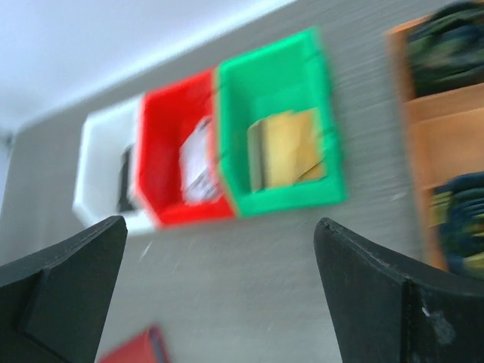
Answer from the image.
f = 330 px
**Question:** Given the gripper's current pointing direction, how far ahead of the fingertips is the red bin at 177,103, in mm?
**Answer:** 301

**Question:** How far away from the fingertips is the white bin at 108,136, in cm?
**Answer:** 43.0

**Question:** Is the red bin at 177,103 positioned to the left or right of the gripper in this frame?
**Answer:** left

